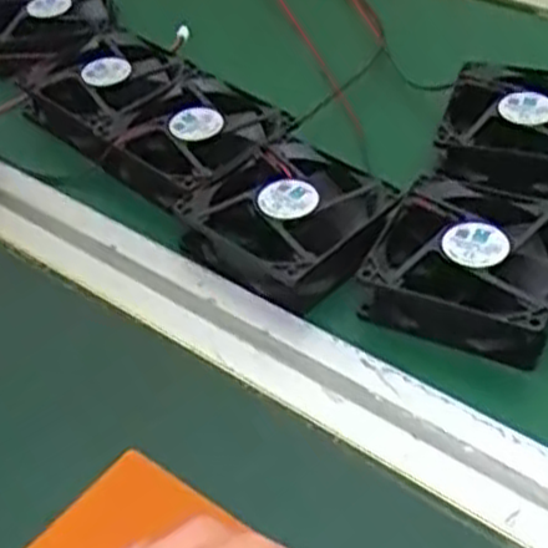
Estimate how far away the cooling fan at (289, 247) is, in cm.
43.9
